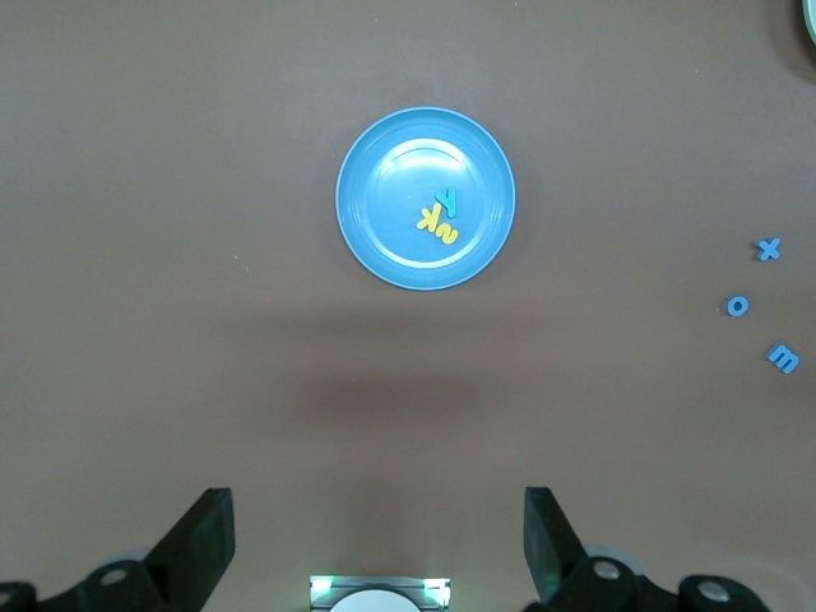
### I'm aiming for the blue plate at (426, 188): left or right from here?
right

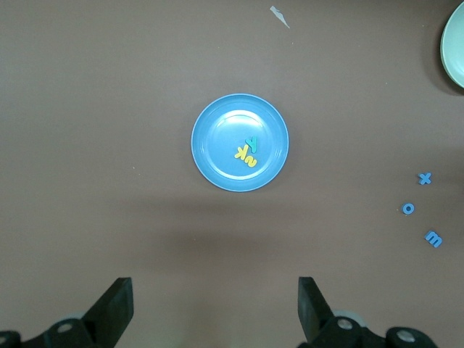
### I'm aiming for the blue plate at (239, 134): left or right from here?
right

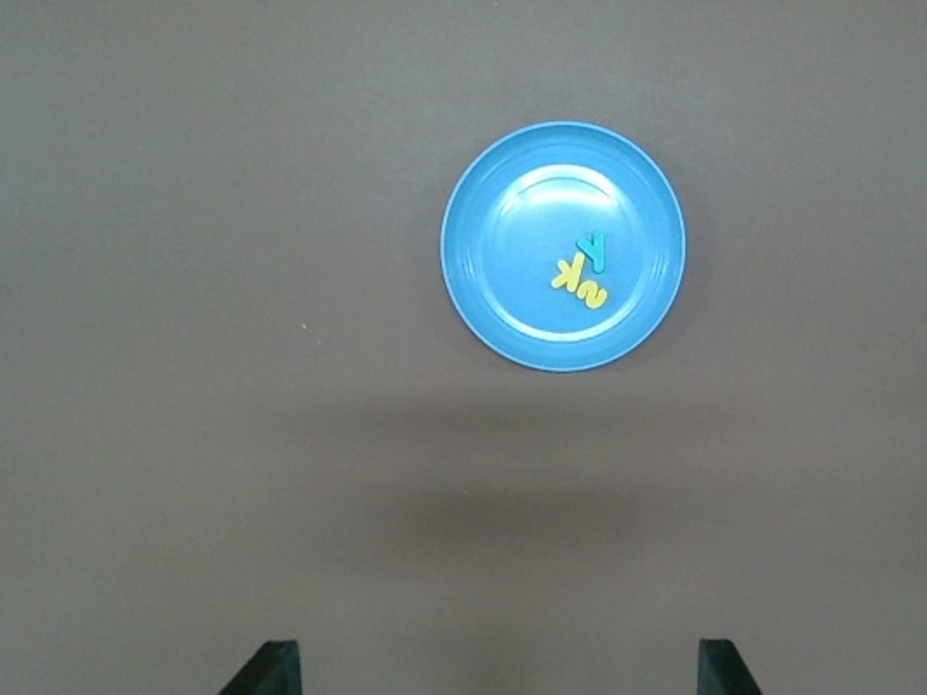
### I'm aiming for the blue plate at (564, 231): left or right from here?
right

